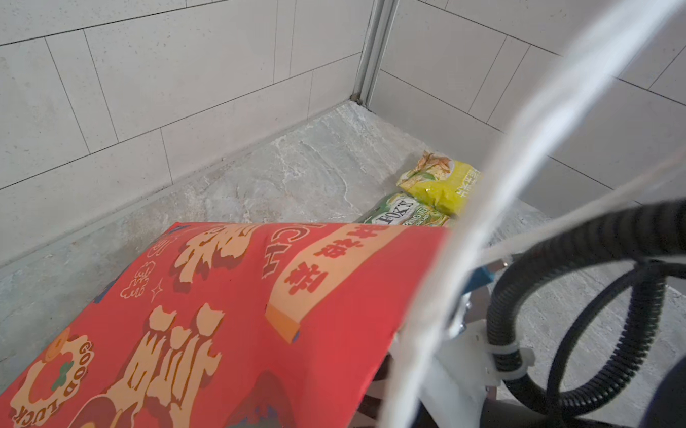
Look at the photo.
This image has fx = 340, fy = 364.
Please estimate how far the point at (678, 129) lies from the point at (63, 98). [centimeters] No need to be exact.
80 cm
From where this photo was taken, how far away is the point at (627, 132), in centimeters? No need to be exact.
60 cm
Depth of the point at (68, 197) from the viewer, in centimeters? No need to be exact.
39 cm
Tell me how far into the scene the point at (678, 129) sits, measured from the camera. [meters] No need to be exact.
0.57 m
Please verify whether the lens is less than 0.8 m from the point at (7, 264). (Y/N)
Y
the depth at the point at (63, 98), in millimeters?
344 mm
